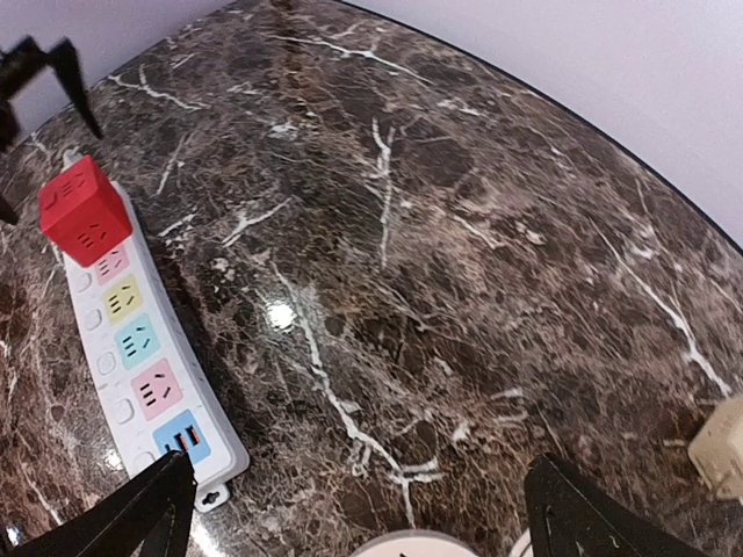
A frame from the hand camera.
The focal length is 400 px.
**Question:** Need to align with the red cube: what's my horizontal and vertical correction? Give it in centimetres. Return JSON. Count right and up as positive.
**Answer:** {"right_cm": -21.5, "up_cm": 1.7}

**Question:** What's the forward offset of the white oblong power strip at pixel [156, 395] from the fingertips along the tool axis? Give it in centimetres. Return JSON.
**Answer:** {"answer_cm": 11.7}

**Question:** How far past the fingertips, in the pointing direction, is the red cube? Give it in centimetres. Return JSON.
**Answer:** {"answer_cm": 19.1}

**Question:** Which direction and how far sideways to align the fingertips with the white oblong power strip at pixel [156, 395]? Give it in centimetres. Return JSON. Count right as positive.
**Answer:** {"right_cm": -13.8}

